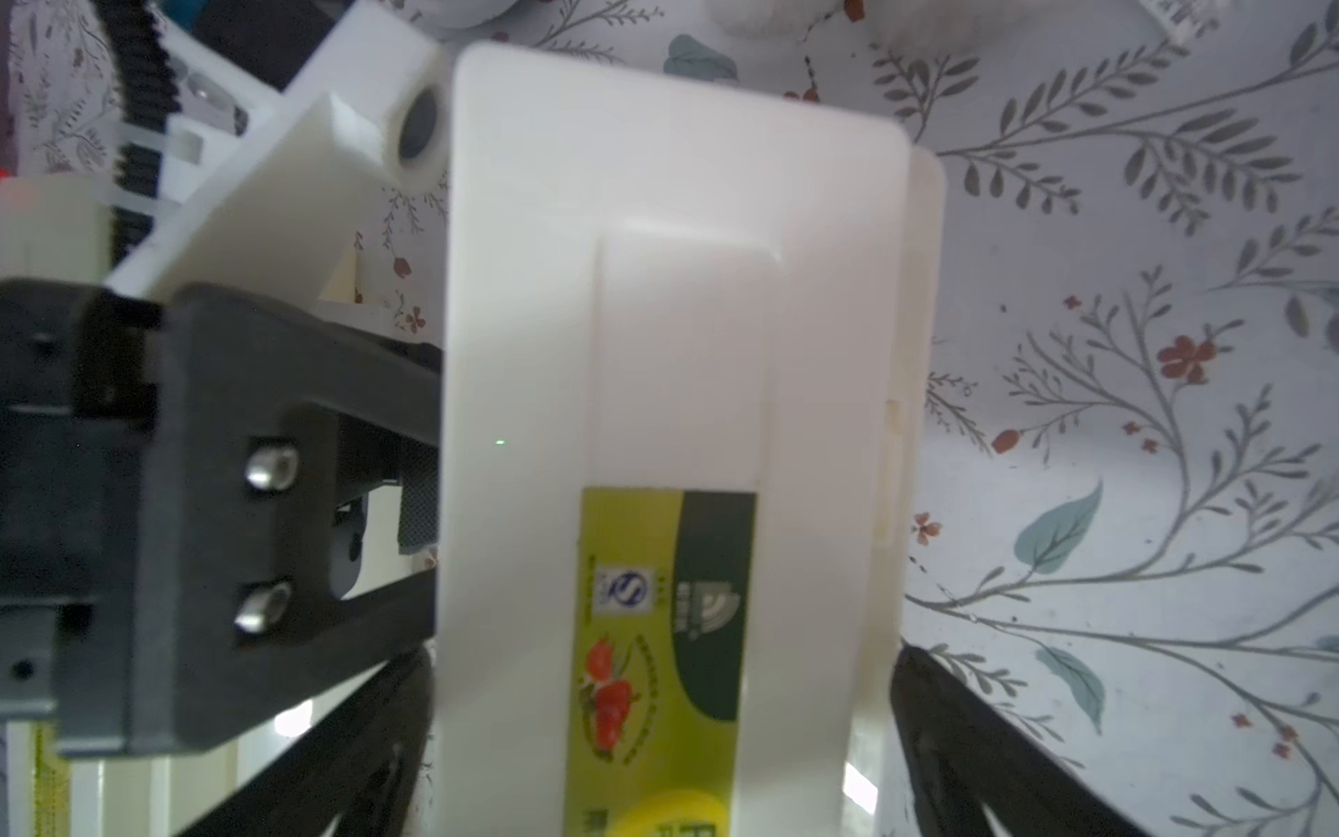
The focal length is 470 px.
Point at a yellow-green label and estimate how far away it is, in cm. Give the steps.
Pixel: (667, 545)
Opposite edges: (574, 660), (742, 670)
Span in the image = √((742 - 574)² + (670 - 660)²) = 168 px
Real span ≈ 2.9 cm
Depth = focal length · real span / span in the image = 470 · 2.9 / 168 = 8.1 cm
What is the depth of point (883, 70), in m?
0.163
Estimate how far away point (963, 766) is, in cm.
7.5
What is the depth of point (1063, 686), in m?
0.151
